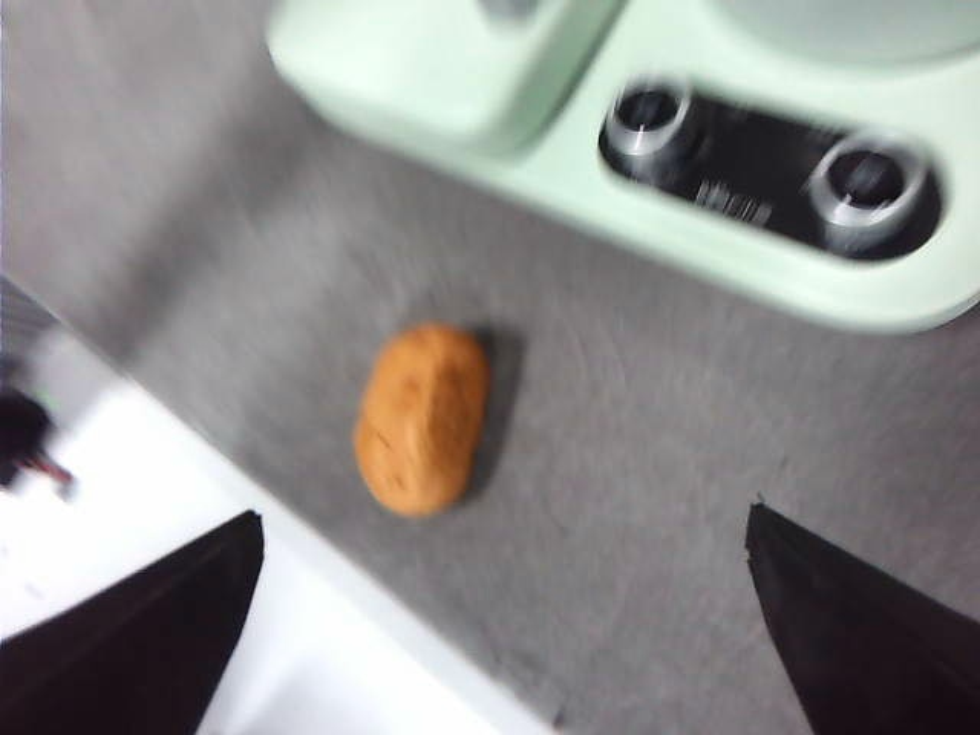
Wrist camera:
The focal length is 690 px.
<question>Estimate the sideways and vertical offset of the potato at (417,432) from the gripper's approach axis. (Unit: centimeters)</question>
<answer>left: 3.9, down: 6.8</answer>
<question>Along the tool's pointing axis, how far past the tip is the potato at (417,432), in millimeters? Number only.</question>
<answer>174</answer>
